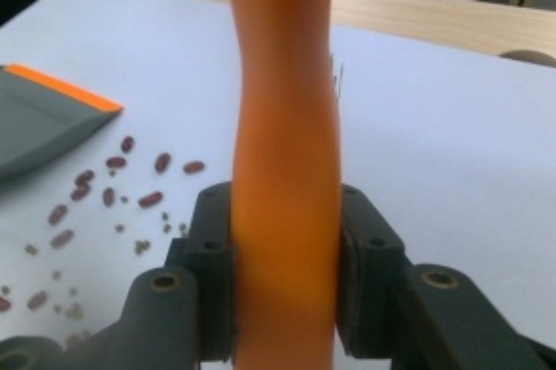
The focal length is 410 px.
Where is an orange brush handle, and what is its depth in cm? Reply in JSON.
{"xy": [286, 180], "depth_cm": 8.0}
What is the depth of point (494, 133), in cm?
26.7
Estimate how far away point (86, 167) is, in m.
0.325
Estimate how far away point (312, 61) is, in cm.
7.8
